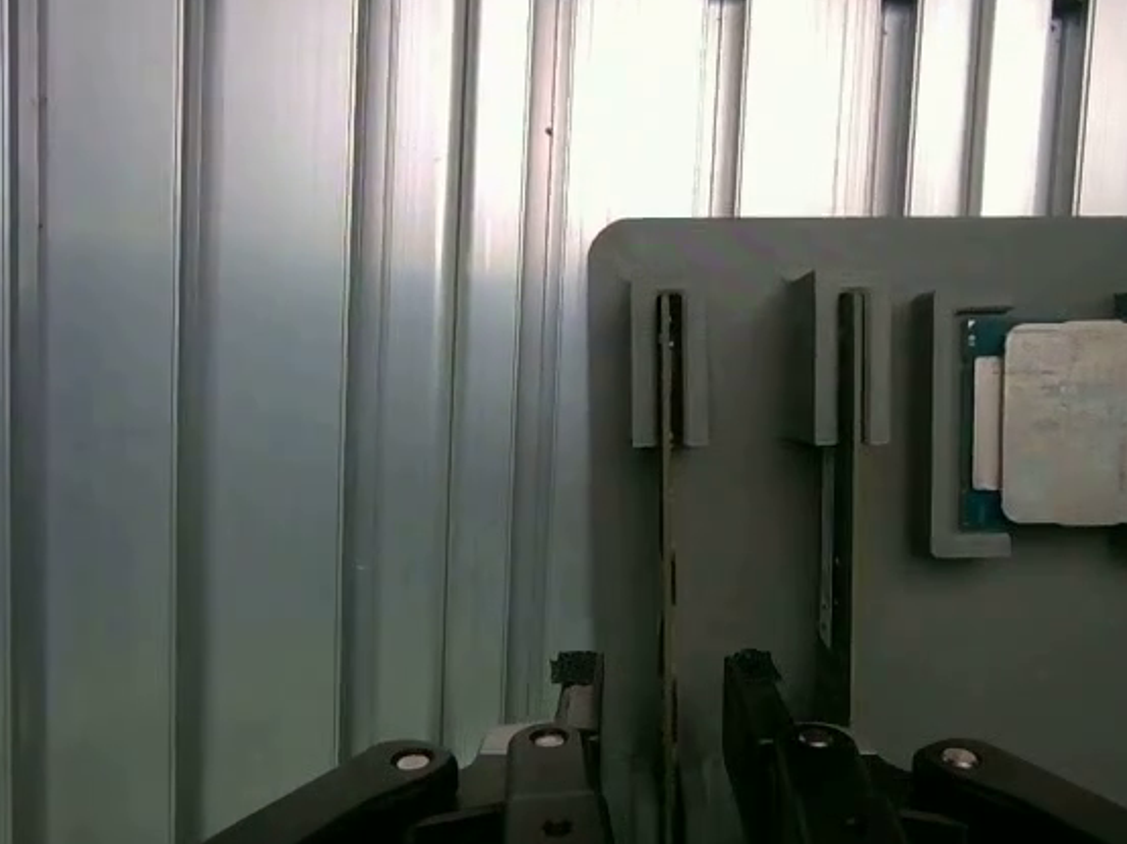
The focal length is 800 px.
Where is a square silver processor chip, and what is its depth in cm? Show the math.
Position in the image: (1089, 387)
Edge pixels: (1090, 526), (1093, 322)
Size in pixels = sqrt((1093 - 1090)**2 + (526 - 322)**2) = 204 px
Physical size ~ 4.3 cm
Depth = focal length * physical size / size in pixels = 800 * 4.3 / 204 = 16.9 cm
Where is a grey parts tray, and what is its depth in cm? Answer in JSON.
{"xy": [1111, 655], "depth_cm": 18.4}
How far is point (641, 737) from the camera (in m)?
0.183
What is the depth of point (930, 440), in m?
0.171
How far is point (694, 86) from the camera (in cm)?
18.4
